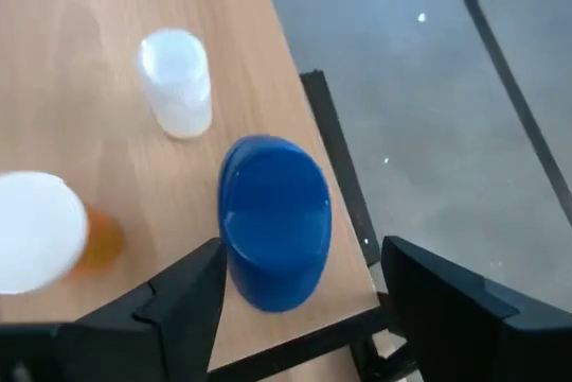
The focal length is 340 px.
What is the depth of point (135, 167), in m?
0.20
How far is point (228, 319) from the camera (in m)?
0.19
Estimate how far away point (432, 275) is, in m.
0.08
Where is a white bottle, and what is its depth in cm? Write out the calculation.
Pixel: (172, 64)
Opposite edges: (143, 88), (209, 79)
Apparent size = √((209 - 143)² + (88 - 79)²) = 67 px
Real size ≈ 3.1 cm
Depth = focal length · real size / apparent size = 340 · 3.1 / 67 = 15.7 cm
